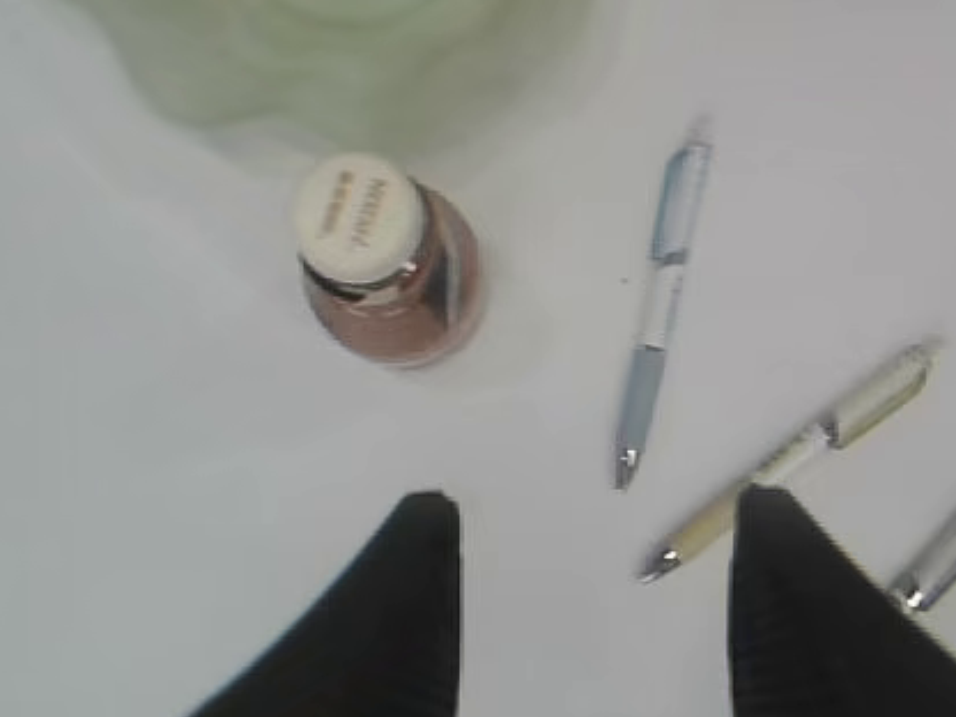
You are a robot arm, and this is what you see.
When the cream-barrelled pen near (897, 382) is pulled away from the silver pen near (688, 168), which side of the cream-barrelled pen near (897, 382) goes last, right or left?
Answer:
left
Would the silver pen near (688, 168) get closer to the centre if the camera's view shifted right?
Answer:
yes
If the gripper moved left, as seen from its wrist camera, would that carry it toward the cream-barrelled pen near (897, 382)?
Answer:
no
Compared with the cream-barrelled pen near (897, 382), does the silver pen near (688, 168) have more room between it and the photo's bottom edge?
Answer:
yes
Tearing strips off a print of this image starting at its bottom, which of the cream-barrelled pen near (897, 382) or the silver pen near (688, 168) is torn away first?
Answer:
the cream-barrelled pen
